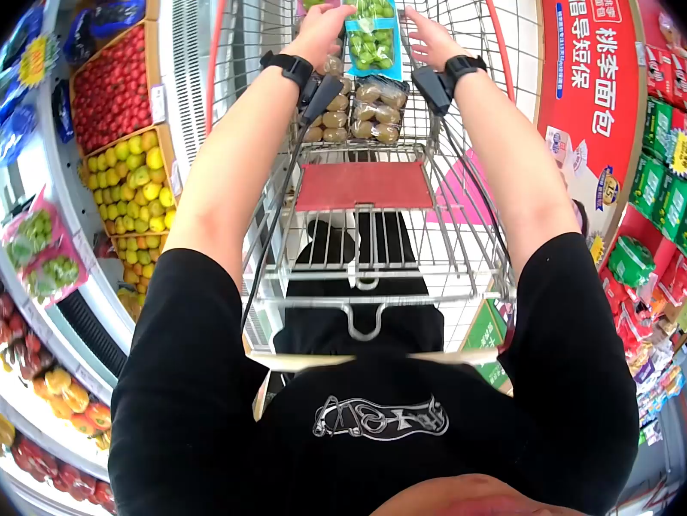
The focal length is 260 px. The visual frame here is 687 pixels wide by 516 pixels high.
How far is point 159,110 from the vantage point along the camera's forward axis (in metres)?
0.433

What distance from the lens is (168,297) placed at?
154 millimetres

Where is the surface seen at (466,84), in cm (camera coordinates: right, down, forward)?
(14.6, -20.9, 24.1)

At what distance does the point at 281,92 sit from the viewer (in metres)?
0.234

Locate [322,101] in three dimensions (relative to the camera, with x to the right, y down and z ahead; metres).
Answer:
(-0.026, -0.190, 0.281)

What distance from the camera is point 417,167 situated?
22.92 inches

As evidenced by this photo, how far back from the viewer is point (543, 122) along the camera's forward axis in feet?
2.885

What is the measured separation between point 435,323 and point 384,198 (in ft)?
0.939

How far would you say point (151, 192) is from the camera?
557mm

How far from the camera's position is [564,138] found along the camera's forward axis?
768 millimetres

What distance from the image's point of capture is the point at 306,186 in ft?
1.754

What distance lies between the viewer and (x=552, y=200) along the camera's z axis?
0.579 ft

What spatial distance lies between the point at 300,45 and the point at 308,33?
22 millimetres

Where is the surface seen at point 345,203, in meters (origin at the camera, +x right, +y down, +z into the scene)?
(0.003, -0.103, 0.495)

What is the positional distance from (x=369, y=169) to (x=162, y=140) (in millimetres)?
518

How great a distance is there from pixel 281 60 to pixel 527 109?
1329 millimetres

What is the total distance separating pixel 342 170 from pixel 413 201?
0.181m
